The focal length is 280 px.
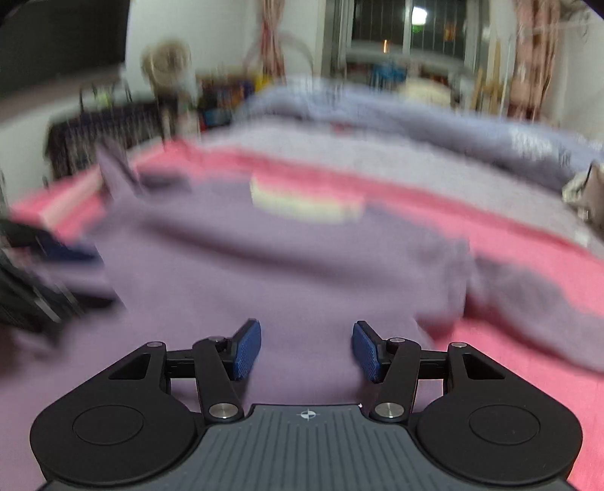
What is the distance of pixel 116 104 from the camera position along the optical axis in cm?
120.5

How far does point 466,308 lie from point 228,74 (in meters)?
2.660

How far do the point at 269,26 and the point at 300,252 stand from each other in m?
2.663

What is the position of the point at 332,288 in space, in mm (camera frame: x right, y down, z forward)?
(16, 19, 195)

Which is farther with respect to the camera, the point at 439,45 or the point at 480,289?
the point at 439,45

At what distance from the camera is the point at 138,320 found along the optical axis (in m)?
0.145

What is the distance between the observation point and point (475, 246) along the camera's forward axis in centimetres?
30.2

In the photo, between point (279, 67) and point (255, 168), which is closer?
point (255, 168)

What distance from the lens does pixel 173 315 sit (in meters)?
0.152

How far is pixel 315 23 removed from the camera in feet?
6.019

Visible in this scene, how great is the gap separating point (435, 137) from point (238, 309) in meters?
0.959

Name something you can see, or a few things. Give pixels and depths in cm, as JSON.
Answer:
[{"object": "fan", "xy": [166, 64], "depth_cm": 105.3}]

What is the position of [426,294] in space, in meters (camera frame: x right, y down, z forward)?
(0.083, 0.024, 0.187)

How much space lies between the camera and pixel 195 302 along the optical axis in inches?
6.37

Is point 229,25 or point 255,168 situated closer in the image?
point 255,168

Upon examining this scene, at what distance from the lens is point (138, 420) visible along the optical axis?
0.152 feet

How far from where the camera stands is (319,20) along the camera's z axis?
1.811 meters

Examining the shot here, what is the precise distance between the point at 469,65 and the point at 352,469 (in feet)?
11.122
